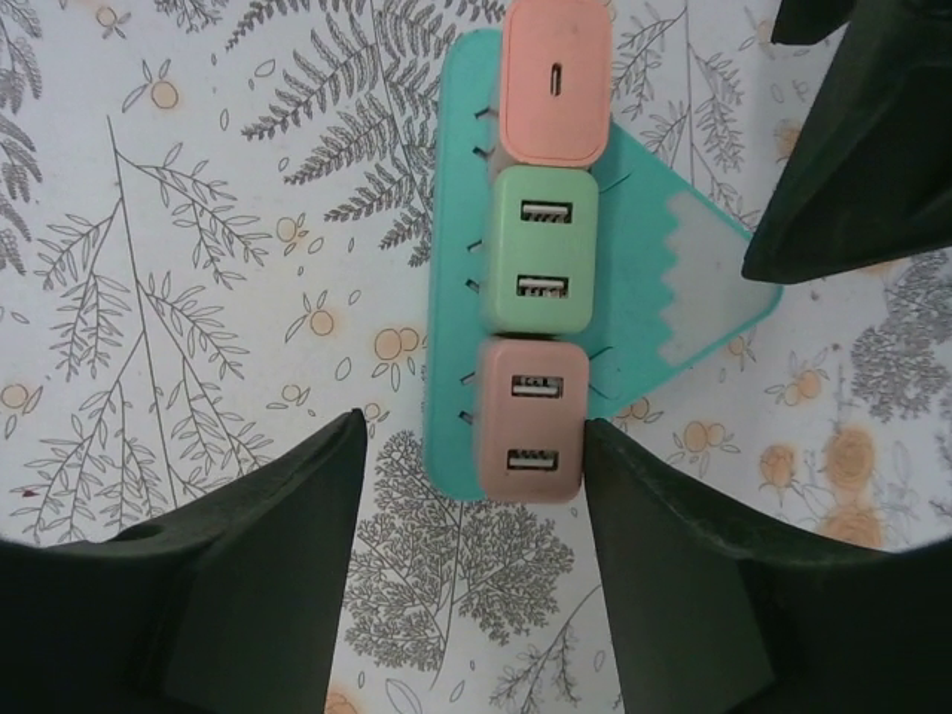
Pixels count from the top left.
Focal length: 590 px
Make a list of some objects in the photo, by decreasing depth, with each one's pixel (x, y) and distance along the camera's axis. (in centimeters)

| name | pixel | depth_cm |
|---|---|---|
| teal plastic holder | [671, 292] | 18.9 |
| green usb charger | [542, 238] | 14.5 |

